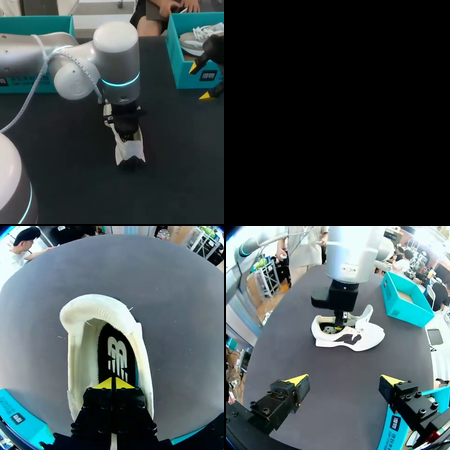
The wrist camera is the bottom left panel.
Measure the straight-line distance from point 126,385 to point 142,303. [centimetres]
14 cm

Check whether the distance from the camera to point 163,359 exceeds 40 cm.
no

I want to know how far point 167,269 is from the camera. [centimetres]
16 cm

is the camera less than 10 cm away from point 126,385
yes

Is distance camera to point 90,396 smaller than 9 cm?
yes

Where along the depth axis is point 183,317, counting from the camera? [centimetres]
15 cm

